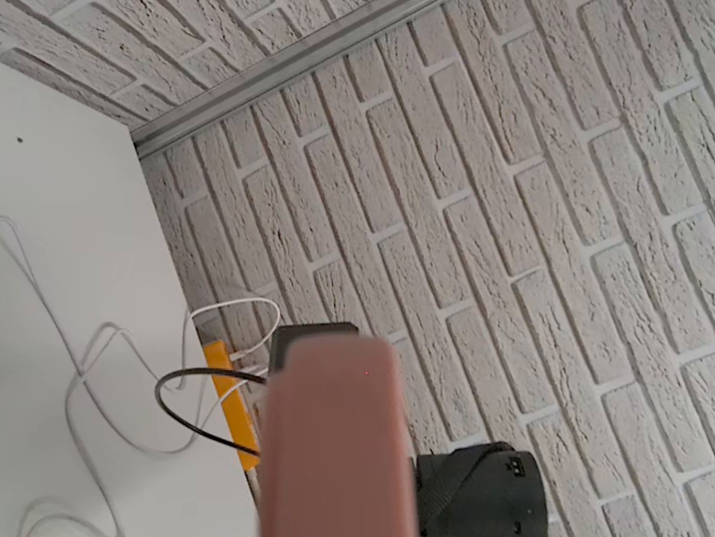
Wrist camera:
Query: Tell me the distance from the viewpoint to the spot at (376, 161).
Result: 83.9 cm
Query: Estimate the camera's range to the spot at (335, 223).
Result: 84.7 cm
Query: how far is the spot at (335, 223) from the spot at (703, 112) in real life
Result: 43.6 cm
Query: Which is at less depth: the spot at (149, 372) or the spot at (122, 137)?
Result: The spot at (149, 372)
